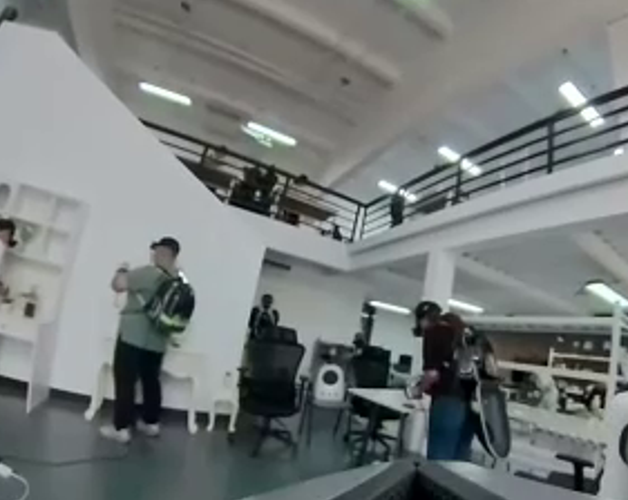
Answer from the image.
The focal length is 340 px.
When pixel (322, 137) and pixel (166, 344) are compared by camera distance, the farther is pixel (322, 137).
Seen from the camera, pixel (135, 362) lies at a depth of 2.59 m.
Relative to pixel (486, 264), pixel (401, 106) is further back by 1.42 m.
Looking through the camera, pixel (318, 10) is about 5.24 m away.
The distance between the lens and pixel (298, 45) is 5.93 m.
